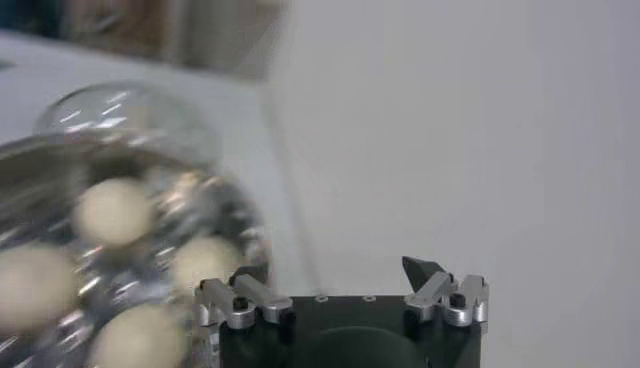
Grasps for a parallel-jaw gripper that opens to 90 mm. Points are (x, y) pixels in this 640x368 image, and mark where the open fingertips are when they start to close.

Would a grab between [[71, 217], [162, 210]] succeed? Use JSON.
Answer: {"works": true}

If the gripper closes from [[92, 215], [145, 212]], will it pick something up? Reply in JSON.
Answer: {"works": false, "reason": "too_narrow"}

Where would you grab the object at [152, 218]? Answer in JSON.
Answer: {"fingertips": [[70, 221], [163, 212]]}

